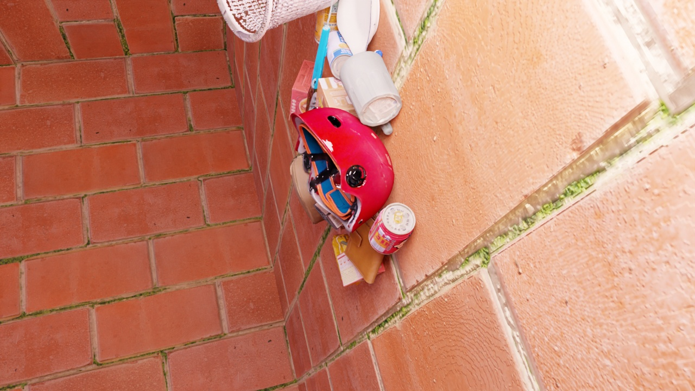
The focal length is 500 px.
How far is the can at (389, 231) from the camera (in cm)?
89.3
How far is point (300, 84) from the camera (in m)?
1.30
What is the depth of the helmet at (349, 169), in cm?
91.8
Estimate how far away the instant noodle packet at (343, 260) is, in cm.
125.1
